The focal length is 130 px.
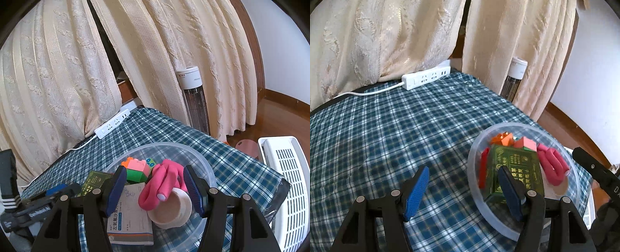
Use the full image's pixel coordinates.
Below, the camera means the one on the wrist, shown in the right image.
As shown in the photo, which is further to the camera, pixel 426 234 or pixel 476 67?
pixel 476 67

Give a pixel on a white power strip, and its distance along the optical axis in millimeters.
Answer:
(426, 79), 391 millimeters

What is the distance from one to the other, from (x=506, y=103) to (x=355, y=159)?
1.329 ft

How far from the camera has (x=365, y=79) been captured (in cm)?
30.8

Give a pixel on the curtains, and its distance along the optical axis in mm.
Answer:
(378,43), 245 mm

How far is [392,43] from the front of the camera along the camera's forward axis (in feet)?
0.965

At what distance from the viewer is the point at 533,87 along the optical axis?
103.7 centimetres

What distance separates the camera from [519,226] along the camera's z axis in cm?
13.2

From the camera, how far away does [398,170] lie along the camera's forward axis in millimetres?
173

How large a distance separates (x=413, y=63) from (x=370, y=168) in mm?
317

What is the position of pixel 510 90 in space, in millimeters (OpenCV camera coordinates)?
(243, -190, 645)

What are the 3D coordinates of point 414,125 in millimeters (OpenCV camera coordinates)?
(-102, -1, 251)

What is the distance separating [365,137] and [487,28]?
56.7cm

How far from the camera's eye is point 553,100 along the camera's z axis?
81.31 inches

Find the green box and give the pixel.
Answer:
(515, 169)

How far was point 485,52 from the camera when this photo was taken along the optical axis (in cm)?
49.7

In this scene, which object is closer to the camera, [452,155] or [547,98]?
[452,155]

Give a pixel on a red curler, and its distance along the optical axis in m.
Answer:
[483, 169], 0.174 m

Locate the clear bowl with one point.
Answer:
[473,179]

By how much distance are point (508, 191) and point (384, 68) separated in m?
0.454

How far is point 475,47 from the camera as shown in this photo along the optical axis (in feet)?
1.642

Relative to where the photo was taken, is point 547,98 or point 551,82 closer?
point 551,82

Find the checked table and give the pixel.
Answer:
(378, 137)
